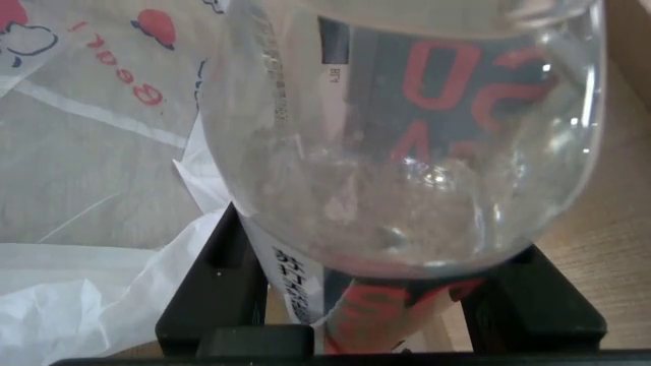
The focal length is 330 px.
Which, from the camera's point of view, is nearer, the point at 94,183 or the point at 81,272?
the point at 81,272

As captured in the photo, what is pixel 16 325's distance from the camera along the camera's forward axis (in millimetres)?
102

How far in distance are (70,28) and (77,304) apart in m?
0.177

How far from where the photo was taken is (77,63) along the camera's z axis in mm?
194

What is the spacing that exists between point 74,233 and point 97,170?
3.9 cm

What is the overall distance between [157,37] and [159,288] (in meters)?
0.202

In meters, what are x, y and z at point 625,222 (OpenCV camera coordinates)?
(0.243, 0.034, 0.263)

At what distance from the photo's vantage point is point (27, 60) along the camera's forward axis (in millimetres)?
175

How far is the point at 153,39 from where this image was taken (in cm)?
24.4

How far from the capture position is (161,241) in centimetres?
17.7

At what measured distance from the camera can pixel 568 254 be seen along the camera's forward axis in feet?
0.944

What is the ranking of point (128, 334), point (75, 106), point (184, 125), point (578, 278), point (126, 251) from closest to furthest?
point (128, 334) → point (126, 251) → point (75, 106) → point (184, 125) → point (578, 278)

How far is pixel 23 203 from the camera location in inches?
5.72

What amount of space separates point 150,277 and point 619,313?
0.341 m

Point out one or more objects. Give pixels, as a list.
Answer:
- bottle (408, 132)

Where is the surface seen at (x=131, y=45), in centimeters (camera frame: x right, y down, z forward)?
(-13.4, -9.4, 22.8)

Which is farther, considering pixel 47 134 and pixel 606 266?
pixel 606 266

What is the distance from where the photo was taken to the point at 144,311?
0.120 meters
